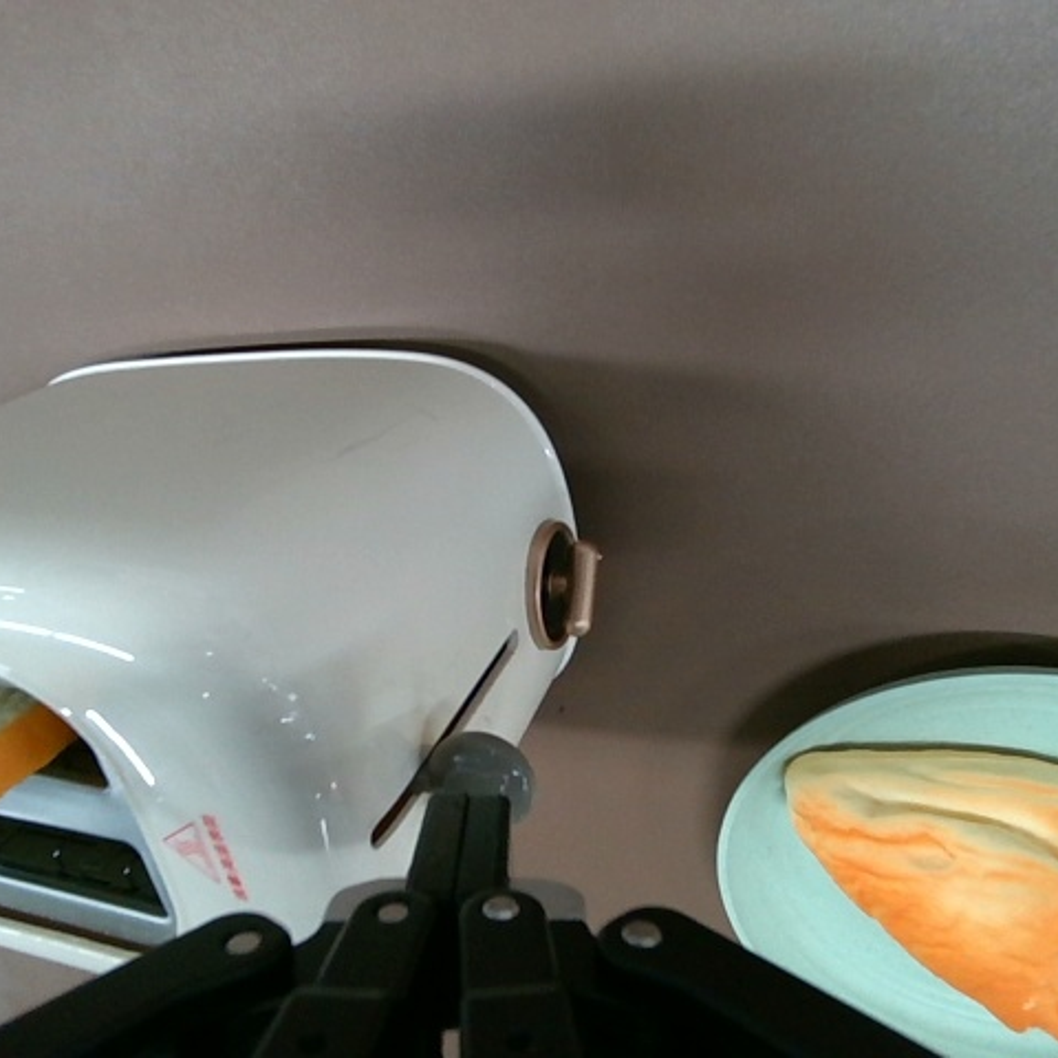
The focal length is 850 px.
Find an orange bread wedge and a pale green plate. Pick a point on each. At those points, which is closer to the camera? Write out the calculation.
Orange bread wedge: pixel (1017, 871), depth ≈ 25.3 cm
Pale green plate: pixel (792, 915), depth ≈ 33.0 cm
Depths: 25.3 < 33.0
Answer: orange bread wedge
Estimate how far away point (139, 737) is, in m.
0.164
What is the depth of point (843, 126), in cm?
21.8
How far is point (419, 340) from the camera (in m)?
0.286
